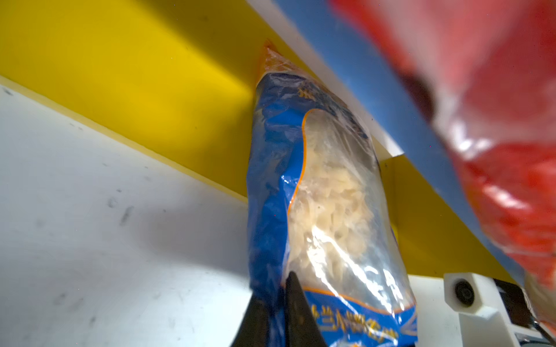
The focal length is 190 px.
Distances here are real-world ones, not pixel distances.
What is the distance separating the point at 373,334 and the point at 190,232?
0.13 metres

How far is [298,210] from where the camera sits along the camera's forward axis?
0.358 ft

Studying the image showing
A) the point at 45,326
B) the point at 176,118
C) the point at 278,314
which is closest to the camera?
the point at 278,314

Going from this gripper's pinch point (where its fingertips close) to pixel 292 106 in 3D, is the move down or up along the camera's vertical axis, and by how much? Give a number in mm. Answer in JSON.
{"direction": "up", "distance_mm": 91}

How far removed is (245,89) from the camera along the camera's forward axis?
194 mm

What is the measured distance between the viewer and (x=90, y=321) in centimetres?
10.4

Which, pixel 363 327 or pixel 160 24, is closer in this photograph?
pixel 363 327

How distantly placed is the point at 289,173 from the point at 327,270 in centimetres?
5.5

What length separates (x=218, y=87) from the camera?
0.574 ft

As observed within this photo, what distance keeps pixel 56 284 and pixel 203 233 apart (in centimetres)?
7.6

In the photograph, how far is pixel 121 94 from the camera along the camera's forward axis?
0.419 ft

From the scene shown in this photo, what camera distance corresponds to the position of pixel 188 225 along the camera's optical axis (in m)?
0.14

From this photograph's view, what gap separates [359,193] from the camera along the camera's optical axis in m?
0.14

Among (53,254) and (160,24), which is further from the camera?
(160,24)

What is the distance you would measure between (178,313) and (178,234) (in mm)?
47

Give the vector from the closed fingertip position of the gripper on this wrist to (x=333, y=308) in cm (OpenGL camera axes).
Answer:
(3.0, -1.7, -0.7)

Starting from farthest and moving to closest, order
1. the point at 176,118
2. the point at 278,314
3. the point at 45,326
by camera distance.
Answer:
the point at 176,118 → the point at 45,326 → the point at 278,314

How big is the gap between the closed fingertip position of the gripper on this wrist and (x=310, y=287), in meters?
0.02

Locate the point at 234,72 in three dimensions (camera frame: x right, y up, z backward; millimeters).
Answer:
(-41, 88, -189)

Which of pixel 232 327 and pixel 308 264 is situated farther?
pixel 232 327

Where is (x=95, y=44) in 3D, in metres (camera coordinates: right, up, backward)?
(-0.116, 0.075, -0.125)

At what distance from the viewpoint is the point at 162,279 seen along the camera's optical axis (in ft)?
0.42

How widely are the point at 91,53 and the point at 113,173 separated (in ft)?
0.23

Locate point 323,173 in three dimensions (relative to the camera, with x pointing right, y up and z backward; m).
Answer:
(0.030, -0.003, -0.124)

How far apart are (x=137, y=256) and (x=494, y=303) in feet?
0.90

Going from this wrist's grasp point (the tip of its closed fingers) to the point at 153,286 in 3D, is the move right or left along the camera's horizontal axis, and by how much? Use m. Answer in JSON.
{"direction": "left", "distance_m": 0.077}

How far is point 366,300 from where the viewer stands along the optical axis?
0.11 metres
